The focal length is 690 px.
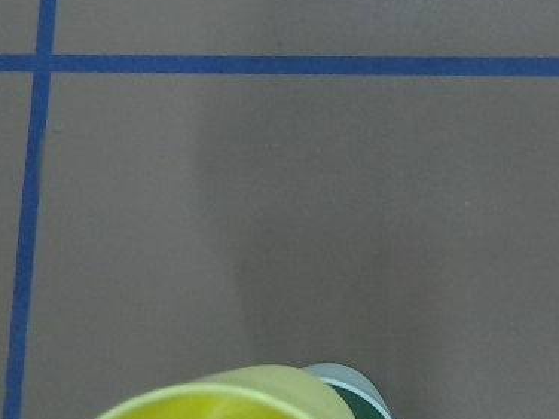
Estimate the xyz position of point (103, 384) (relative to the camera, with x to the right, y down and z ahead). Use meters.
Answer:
(-0.092, 0.091, 0.373)

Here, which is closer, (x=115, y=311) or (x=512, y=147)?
(x=512, y=147)

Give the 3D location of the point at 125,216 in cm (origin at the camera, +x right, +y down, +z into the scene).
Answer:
(-8.2, 0.3, 37.4)

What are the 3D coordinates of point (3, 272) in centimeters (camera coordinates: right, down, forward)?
(-14.8, 3.4, 38.4)

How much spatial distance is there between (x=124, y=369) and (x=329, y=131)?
165 mm

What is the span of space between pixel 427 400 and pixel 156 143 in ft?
0.636

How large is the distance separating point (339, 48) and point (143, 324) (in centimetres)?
17.9

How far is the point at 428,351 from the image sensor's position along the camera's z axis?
347mm

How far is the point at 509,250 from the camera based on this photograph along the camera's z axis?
34.2cm

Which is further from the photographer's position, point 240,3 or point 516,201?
point 240,3

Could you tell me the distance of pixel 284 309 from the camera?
0.359 meters

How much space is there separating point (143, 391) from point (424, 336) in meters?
0.149

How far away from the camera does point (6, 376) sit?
0.381 meters

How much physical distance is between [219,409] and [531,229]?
0.655ft

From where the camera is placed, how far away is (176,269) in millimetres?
369

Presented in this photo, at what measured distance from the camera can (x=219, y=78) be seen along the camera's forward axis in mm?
368

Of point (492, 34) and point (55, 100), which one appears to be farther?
point (55, 100)

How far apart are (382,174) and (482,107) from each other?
62 millimetres

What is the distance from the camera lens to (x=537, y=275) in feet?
1.116

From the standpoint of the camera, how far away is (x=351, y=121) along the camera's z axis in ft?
1.170

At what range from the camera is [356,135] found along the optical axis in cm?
35.6
